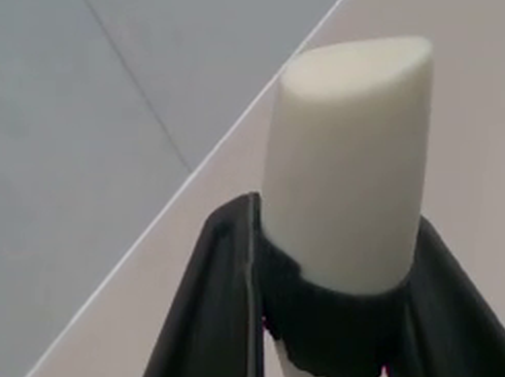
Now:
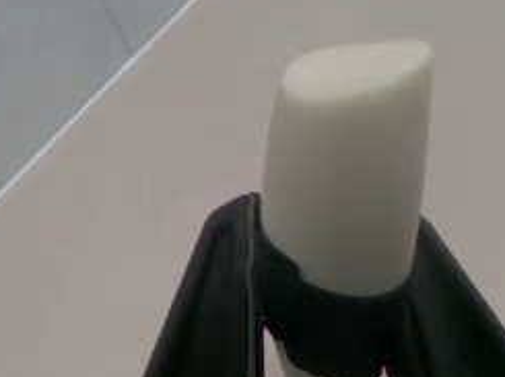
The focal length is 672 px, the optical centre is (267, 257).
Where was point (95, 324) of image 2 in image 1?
out of view
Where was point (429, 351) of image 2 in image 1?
on the gripper
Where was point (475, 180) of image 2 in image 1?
out of view
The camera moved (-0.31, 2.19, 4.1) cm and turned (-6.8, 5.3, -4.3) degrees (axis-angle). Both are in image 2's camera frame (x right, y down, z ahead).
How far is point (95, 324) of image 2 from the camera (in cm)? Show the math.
Same point in image 1: out of view, so can't triangulate
Estimated depth ≈ 52.5 cm
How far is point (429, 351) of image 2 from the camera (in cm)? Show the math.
Same point in image 1: it moves with the camera, so can't triangulate
Estimated depth ≈ 8.5 cm
